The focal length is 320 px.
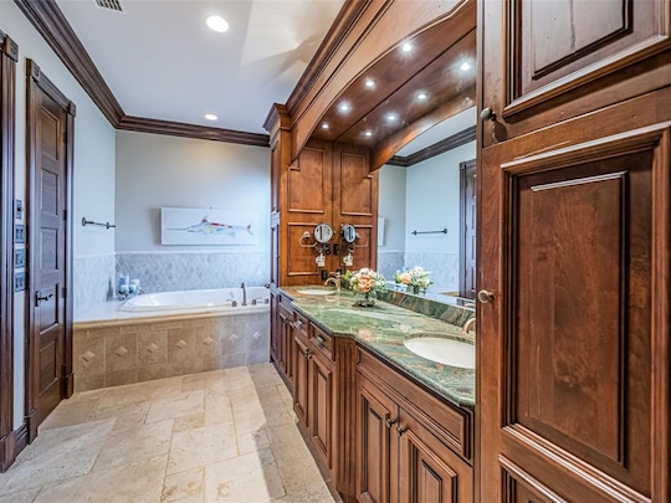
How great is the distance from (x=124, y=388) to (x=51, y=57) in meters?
2.69

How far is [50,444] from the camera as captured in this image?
1999 mm

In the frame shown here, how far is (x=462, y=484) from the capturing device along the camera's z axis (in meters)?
0.89

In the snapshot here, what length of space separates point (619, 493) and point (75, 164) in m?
3.72

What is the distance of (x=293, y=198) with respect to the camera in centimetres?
305

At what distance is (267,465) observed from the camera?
1.85 meters

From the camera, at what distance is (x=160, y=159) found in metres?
3.89

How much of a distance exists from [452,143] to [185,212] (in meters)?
3.34

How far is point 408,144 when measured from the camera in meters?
2.34

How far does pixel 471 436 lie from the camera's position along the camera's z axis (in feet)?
2.84

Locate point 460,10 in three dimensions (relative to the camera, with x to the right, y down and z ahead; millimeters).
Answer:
(441, -854, 1130)

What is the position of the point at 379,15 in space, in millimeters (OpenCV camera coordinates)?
(218, -1175, 1580)

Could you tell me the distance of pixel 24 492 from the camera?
1615 mm

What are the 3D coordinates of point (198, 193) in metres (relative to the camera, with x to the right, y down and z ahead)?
(-1.78, -0.75, 4.06)

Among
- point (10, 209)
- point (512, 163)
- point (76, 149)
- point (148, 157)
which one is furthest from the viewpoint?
point (148, 157)

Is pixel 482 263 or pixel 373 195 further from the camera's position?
pixel 373 195

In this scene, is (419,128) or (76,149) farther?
(76,149)

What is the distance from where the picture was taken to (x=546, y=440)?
2.21 feet

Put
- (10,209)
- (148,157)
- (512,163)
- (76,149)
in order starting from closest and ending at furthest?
1. (512,163)
2. (10,209)
3. (76,149)
4. (148,157)

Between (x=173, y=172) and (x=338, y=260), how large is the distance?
2.44 m

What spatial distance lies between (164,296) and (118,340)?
1.07 m

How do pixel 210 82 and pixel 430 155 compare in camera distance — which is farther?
pixel 210 82

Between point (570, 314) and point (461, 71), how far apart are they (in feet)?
5.00
